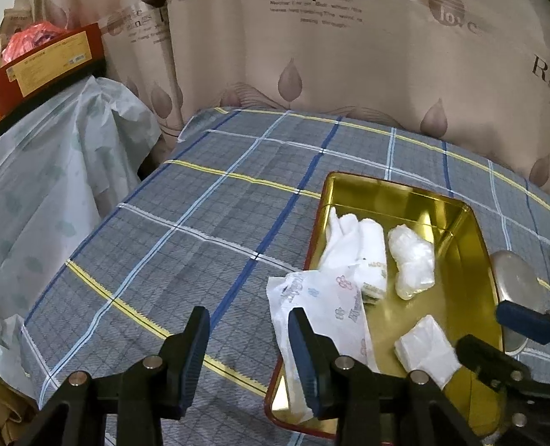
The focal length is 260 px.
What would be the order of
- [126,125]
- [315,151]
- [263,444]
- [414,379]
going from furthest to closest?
[126,125] → [315,151] → [263,444] → [414,379]

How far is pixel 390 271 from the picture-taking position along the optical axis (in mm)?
228

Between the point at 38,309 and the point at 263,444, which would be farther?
the point at 38,309

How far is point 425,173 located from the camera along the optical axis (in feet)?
1.119

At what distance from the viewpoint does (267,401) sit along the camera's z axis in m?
0.117

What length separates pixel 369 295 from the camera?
0.193m

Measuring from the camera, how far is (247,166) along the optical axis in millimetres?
353

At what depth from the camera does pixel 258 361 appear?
0.570 ft

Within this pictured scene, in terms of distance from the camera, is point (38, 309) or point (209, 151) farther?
point (209, 151)

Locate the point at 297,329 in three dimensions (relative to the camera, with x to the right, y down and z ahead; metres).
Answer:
(0.010, 0.044, 0.100)

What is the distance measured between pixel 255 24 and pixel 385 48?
24.3 cm

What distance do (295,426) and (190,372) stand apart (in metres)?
0.081

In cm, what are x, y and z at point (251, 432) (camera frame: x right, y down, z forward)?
(-1.2, 14.3, 13.3)

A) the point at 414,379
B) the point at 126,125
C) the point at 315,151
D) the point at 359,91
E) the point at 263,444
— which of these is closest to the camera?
the point at 414,379

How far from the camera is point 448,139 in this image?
0.381 metres

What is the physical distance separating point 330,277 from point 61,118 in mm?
716

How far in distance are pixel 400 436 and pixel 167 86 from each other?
22.82 inches

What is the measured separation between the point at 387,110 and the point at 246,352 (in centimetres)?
44.8

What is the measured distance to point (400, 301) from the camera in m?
0.205

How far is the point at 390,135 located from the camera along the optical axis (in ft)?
1.340

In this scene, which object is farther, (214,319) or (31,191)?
(31,191)

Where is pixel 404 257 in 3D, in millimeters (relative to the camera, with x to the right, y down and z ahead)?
(115, 29, 206)

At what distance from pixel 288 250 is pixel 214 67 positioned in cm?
42.3
